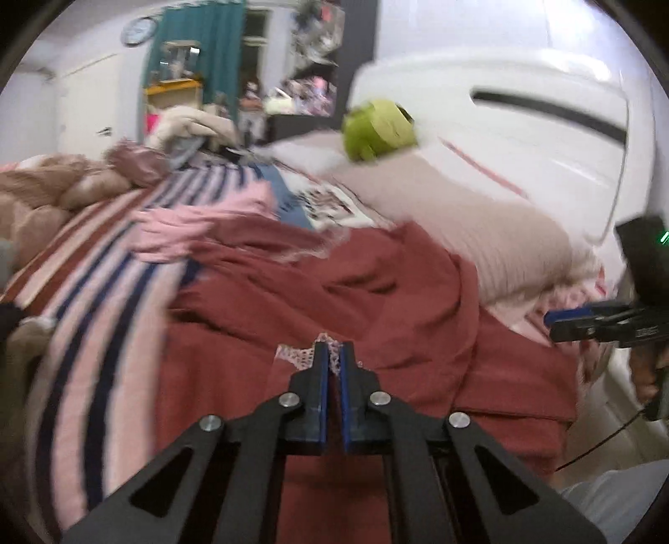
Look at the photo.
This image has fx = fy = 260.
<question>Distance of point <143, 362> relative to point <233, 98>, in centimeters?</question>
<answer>283.7</answer>
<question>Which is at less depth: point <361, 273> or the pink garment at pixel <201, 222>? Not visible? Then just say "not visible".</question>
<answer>point <361, 273></answer>
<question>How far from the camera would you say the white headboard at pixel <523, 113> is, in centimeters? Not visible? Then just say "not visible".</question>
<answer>44.9</answer>
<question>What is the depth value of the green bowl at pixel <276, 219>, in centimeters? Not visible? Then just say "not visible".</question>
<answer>not visible</answer>
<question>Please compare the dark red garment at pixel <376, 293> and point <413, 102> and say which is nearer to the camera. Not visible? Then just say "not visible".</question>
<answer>dark red garment at pixel <376, 293></answer>
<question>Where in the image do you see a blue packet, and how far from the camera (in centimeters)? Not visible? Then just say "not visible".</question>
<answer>not visible</answer>
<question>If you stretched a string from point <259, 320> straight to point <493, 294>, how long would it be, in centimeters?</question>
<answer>27.1</answer>
